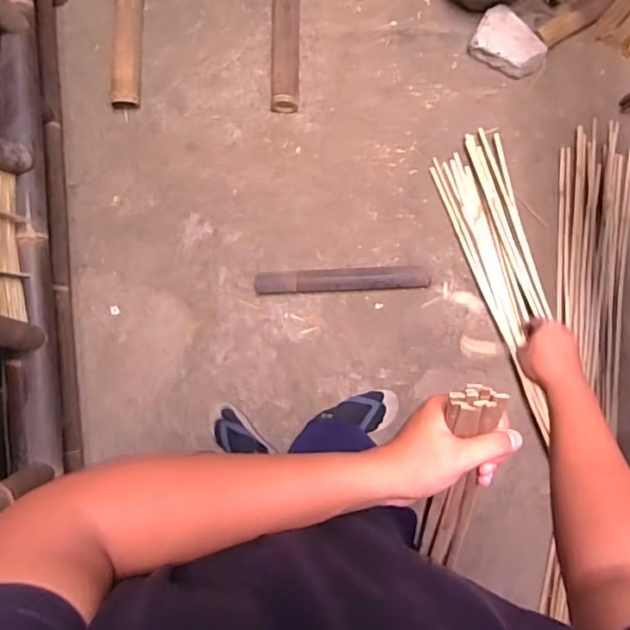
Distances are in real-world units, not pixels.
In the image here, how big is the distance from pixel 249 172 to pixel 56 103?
0.565m

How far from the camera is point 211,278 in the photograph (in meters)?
1.553

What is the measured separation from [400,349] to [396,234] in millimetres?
332

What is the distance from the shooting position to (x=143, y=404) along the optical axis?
60.58 inches

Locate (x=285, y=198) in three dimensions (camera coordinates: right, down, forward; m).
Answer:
(-0.088, -0.344, 1.553)

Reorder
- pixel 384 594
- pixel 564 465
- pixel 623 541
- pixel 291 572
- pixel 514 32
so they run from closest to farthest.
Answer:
pixel 384 594 < pixel 291 572 < pixel 623 541 < pixel 564 465 < pixel 514 32

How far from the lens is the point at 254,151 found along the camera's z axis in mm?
1553

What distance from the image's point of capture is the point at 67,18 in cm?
158.6

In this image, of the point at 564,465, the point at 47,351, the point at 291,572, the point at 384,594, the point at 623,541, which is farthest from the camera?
the point at 47,351

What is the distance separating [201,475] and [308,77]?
1.395 m

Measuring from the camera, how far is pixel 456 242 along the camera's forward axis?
1.511 metres

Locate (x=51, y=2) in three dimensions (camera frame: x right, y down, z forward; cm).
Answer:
(-76.4, -90.6, 152.9)

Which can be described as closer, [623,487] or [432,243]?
[623,487]

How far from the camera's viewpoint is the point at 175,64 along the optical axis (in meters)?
1.571

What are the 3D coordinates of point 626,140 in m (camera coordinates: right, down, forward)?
(0.862, -0.484, 1.462)

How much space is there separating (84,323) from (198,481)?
133.0 cm

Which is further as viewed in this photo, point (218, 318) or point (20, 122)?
point (218, 318)

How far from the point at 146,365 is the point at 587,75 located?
4.943 feet

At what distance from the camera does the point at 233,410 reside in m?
1.512

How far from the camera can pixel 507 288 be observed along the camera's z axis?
1502 mm

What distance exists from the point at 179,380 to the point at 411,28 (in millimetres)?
1229

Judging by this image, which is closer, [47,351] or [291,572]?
[291,572]

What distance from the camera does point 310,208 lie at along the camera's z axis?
61.12 inches
